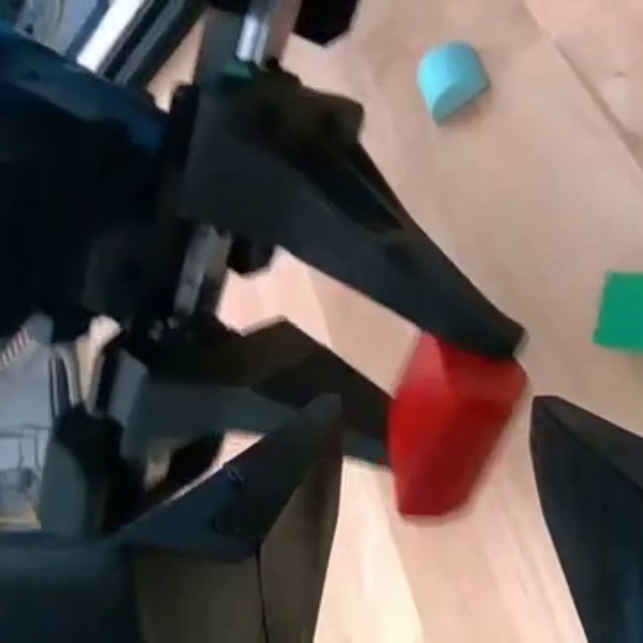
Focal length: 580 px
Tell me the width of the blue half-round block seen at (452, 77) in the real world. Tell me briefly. Close to 0.034 meters.
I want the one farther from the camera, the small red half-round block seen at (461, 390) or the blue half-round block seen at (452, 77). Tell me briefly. The blue half-round block, by depth.
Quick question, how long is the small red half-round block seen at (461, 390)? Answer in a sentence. I'd guess 0.035 meters.
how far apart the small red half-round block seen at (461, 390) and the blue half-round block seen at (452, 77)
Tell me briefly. 0.238 meters
